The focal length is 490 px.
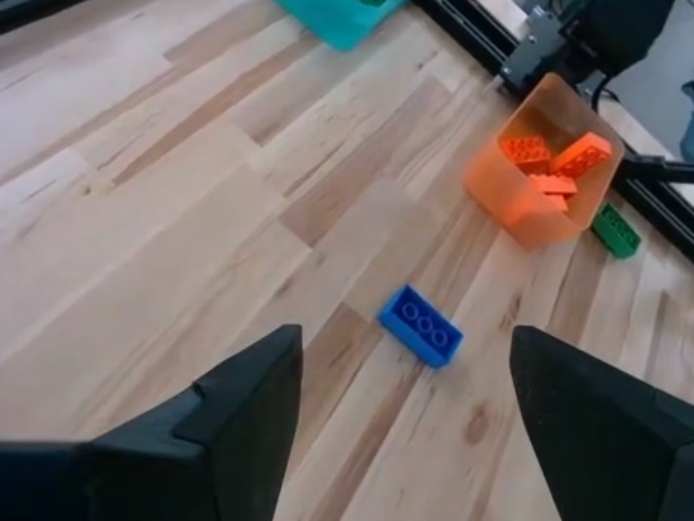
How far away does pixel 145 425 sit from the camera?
2.49 inches

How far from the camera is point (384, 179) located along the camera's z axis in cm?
46.5

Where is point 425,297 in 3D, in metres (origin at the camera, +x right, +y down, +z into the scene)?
(0.069, 0.032, 0.427)

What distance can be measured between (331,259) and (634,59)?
41.4 centimetres

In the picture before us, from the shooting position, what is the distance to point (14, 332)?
29.4cm

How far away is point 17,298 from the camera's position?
302 millimetres

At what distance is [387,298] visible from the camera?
0.410 metres

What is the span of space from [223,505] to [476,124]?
0.558 metres

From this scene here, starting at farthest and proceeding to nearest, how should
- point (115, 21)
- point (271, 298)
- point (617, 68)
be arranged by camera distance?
point (617, 68), point (115, 21), point (271, 298)

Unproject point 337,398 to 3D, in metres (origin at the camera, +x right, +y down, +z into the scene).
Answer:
(-0.006, 0.101, 0.356)

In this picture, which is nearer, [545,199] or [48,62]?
[48,62]

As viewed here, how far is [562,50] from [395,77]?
0.693 feet

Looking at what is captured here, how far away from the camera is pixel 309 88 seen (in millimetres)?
475

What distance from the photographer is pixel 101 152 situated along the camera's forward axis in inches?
14.25

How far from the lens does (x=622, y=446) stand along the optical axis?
6.7cm

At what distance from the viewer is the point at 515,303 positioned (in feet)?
1.532

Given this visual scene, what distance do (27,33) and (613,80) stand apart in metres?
0.587

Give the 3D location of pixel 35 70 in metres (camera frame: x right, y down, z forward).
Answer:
(-0.227, -0.139, 0.367)

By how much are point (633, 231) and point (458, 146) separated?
239 mm

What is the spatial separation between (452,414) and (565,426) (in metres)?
0.324

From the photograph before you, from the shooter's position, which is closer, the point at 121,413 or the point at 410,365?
the point at 121,413

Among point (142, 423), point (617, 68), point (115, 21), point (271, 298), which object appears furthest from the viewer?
point (617, 68)
